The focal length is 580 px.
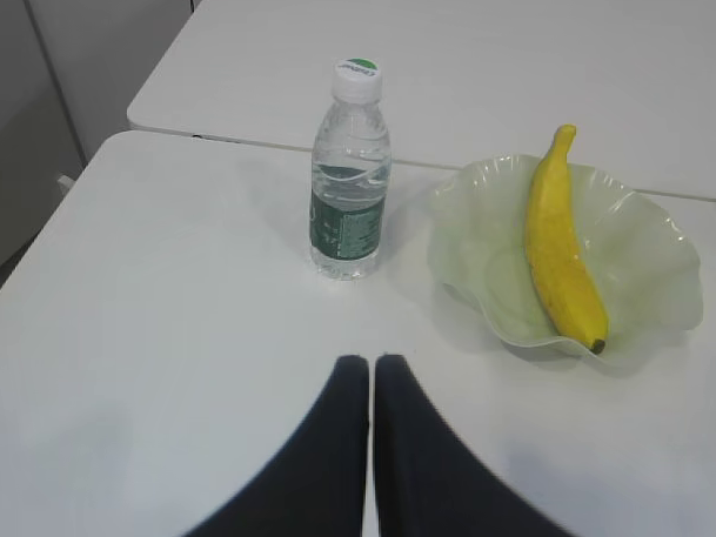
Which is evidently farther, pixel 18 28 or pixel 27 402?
pixel 18 28

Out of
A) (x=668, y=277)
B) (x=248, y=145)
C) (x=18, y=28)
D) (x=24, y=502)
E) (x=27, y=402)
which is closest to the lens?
(x=24, y=502)

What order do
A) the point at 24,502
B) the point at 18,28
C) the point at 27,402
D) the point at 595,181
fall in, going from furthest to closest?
the point at 18,28
the point at 595,181
the point at 27,402
the point at 24,502

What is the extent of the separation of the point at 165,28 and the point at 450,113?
0.74m

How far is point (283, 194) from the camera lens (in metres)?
0.54

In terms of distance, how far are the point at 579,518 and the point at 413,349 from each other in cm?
15.0

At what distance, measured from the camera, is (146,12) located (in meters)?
1.12

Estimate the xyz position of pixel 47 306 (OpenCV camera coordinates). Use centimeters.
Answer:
(-23.1, 2.8, 43.7)

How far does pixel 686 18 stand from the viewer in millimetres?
894

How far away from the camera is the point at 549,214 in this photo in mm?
485

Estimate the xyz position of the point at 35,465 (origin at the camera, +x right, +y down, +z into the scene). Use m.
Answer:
(-0.194, 0.119, 0.358)

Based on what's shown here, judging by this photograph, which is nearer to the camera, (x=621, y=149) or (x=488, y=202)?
(x=488, y=202)

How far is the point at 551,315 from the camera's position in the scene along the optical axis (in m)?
0.44

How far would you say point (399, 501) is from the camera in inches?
2.82

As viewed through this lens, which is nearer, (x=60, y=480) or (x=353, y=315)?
(x=60, y=480)

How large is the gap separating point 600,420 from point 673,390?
6.7 cm

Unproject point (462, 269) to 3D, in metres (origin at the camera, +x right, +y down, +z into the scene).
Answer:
(0.086, 0.001, 0.474)

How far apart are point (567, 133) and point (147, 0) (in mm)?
939

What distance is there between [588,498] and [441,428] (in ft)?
1.08

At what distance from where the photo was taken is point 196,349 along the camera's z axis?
1.378 feet

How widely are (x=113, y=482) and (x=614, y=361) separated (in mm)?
325

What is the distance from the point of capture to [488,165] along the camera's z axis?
20.10 inches

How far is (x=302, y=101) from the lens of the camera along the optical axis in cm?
65.2
